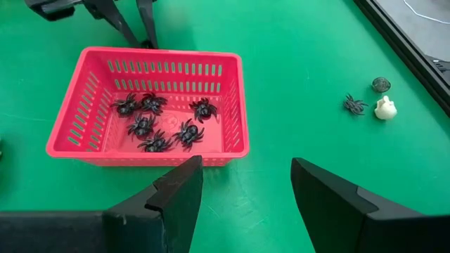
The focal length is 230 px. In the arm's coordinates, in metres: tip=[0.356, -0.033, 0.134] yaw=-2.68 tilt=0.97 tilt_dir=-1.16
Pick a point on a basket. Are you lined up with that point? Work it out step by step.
Basket: at (158, 123)
Spot straight below the gripper: (229, 222)
Offset right in the image ~ -0.078 m
Offset up in the image ~ 0.098 m
Image right, in the arm's axes = (cos(yaw), sin(yaw)) = (cos(-2.68), sin(-2.68)) = (-0.895, -0.445)
Image up, in the arm's axes = (-sin(yaw), cos(yaw)) = (0.445, -0.895)
Move = offset right * image right + offset up * image up = -0.078 * (-0.895, -0.445) + 0.098 * (0.445, -0.895) = (0.113, -0.053) m
Target = tip + move = (0.356, -0.033) + (0.113, -0.053) = (0.469, -0.086) m
Length of the move = sqrt(0.113**2 + (-0.053)**2) = 0.125 m
Lined up (within 0.02 m)? 0.125 >= 0.02, so no
